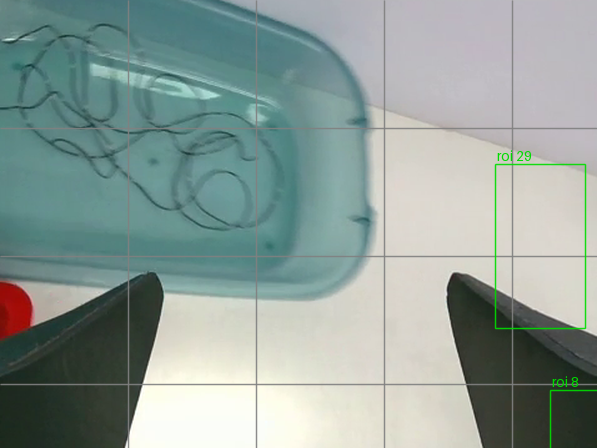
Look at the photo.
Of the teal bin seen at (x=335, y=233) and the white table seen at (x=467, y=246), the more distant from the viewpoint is the white table.
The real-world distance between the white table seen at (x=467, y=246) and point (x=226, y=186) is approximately 32.4cm.
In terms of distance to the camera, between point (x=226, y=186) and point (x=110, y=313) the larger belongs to point (x=226, y=186).
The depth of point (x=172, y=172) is 45.7cm.
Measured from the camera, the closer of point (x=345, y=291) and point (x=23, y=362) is point (x=23, y=362).
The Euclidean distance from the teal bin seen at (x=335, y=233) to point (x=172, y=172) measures 16.1cm.
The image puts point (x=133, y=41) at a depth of 44.8cm.
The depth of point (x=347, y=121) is 48.1cm.
